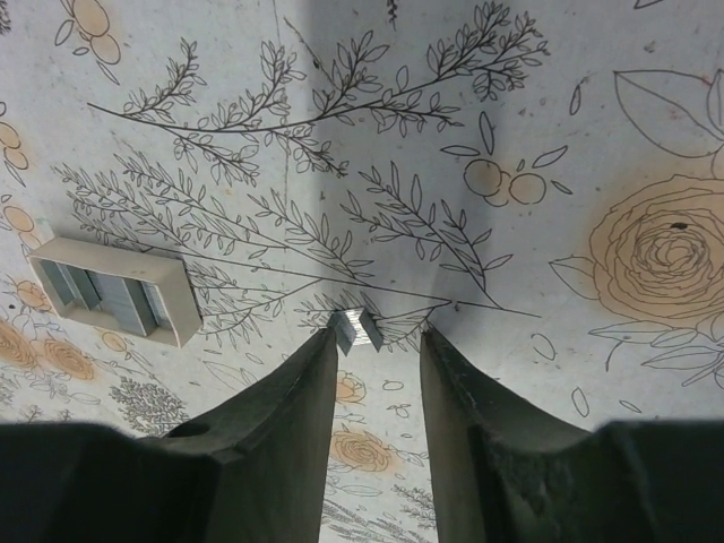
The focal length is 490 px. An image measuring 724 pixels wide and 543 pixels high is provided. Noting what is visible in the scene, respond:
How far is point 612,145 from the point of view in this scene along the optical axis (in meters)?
0.101

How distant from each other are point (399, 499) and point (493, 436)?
16.7cm

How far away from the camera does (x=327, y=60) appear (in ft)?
0.363

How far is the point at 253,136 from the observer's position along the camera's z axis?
129mm

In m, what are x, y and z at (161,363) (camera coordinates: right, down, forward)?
(-0.086, 0.039, 0.211)

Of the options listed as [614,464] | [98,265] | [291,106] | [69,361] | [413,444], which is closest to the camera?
[614,464]

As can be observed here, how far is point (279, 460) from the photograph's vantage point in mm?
69

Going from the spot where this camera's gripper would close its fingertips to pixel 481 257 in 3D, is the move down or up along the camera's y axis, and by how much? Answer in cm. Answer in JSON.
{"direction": "up", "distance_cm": 2.4}

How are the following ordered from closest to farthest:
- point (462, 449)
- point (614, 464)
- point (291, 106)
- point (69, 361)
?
point (614, 464) < point (462, 449) < point (291, 106) < point (69, 361)

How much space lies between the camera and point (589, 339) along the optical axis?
131 mm

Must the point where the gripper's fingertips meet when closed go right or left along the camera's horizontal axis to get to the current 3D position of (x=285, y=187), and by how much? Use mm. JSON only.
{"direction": "left", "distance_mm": 26}

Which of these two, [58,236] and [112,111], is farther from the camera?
[58,236]

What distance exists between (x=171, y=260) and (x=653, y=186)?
0.467 ft

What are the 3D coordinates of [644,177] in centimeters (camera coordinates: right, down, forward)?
(6.0, -2.0, 10.2)

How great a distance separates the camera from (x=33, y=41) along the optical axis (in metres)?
0.135

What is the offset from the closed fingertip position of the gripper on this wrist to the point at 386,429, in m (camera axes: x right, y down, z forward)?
(0.005, 0.040, 0.037)

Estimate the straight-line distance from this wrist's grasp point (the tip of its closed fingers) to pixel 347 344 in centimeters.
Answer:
1.8

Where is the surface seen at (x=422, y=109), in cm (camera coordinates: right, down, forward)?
(1.4, -3.6, 11.0)

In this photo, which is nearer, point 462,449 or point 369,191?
point 462,449

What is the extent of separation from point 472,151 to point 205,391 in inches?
6.26

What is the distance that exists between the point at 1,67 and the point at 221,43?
0.247 ft

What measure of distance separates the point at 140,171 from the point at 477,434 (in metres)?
0.128

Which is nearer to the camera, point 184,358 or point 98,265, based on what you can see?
point 98,265

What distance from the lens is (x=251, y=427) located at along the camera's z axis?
74mm

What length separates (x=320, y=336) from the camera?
13.5 centimetres

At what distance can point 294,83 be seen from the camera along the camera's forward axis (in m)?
0.117

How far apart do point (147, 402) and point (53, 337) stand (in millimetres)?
51
